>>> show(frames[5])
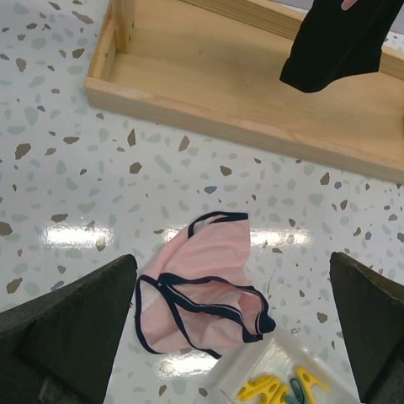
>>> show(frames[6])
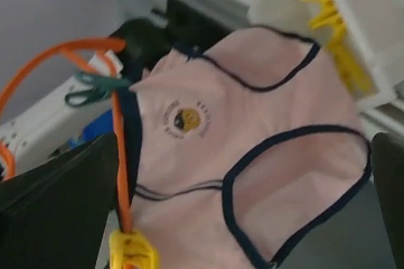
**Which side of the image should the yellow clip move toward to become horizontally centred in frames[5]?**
left

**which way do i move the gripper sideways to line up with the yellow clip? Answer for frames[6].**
left

